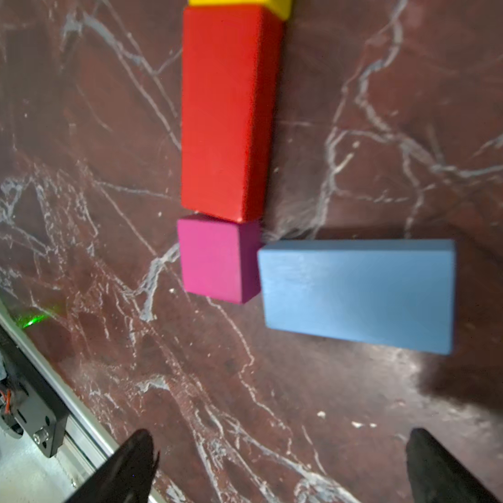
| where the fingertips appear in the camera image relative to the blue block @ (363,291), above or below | below |
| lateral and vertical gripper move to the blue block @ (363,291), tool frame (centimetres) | right: 2.5, up: 4.0 |
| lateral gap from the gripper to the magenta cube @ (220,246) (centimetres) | left: 2.3 |
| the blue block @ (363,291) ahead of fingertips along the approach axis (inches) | 0.7 |
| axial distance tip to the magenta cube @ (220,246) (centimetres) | 4.4 |
